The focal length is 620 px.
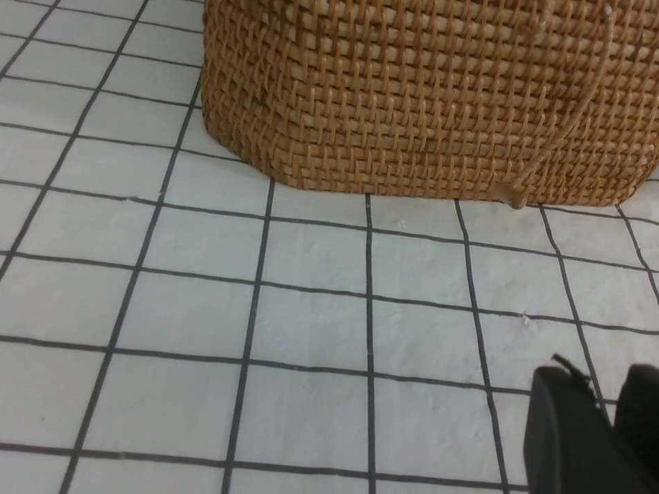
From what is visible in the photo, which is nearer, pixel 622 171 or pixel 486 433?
pixel 486 433

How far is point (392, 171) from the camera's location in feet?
0.990

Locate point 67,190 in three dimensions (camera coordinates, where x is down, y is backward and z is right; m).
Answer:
(-0.025, -0.277, -0.114)

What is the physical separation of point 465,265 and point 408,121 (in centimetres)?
7.2

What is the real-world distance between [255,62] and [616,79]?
162 millimetres

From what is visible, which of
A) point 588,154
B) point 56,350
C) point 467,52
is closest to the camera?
point 56,350

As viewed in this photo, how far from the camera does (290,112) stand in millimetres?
276

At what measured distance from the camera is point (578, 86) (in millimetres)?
277

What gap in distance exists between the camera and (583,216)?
329 millimetres

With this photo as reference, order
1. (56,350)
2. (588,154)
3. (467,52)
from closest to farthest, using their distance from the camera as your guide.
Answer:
1. (56,350)
2. (467,52)
3. (588,154)

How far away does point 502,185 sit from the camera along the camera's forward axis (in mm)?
315

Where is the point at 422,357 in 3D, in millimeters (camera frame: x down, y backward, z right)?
(44, -246, 37)

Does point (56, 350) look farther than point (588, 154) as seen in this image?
No

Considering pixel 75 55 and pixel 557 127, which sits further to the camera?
pixel 75 55

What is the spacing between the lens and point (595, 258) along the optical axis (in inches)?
12.07

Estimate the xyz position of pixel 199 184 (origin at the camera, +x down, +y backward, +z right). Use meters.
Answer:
(-0.029, -0.295, -0.061)

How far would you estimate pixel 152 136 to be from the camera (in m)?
0.313

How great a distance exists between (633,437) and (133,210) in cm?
22.5

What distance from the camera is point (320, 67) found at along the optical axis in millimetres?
261

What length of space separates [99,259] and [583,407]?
0.206m

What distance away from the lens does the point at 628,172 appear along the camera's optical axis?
0.321m

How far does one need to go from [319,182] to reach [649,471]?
22.3 cm

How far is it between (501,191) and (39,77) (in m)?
0.247
